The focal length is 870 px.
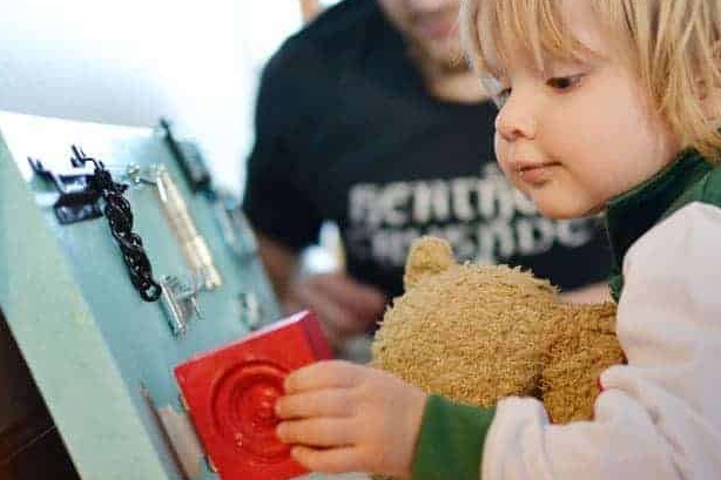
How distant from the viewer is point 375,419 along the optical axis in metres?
0.53

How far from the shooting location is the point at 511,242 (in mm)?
1151

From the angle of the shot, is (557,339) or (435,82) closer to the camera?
(557,339)

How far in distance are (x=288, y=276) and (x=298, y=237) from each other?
0.24ft

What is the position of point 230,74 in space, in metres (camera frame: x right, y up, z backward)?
(-0.26, 0.33, -1.72)

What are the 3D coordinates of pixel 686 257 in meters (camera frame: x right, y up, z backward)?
(0.19, -0.01, -0.51)

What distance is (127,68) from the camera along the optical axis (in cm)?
115

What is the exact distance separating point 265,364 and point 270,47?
1.37 meters

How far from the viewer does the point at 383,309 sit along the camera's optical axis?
3.86 feet

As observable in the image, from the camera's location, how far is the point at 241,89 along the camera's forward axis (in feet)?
5.71

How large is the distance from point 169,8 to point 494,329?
38.5 inches

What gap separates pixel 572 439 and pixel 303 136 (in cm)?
85

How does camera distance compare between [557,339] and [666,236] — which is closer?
[666,236]

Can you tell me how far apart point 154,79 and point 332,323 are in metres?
0.44

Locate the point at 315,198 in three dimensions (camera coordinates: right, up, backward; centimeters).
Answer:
(-7, 6, -129)

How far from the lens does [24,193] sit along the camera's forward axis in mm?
589

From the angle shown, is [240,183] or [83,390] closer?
[83,390]

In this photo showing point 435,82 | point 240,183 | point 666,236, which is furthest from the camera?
point 240,183

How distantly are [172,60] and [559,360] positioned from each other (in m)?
0.93

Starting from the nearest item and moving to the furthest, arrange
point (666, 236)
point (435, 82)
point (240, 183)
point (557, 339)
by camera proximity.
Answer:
1. point (666, 236)
2. point (557, 339)
3. point (435, 82)
4. point (240, 183)

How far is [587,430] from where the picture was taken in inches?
20.2

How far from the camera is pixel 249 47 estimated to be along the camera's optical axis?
184 cm

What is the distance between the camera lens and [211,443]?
0.59 m
